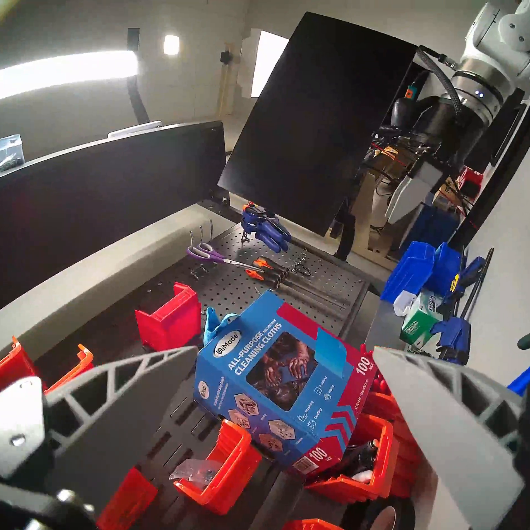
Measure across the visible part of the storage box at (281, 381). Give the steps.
Physical size ~ 23.4 cm
Endpoints: (214, 337), (353, 428)
Size in the image = sqrt((353 - 214)**2 + (428 - 337)**2) = 166 px
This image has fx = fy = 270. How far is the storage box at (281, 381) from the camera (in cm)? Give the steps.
Depth = focal length * physical size / size in the image = 270 * 23.4 / 166 = 38.1 cm
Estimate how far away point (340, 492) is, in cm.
35.2
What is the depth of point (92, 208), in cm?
62.9
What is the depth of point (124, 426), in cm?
6.9
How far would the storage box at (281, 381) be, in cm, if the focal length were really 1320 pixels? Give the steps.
Depth = focal length * physical size / size in the image = 1320 * 23.4 / 166 = 186.1 cm
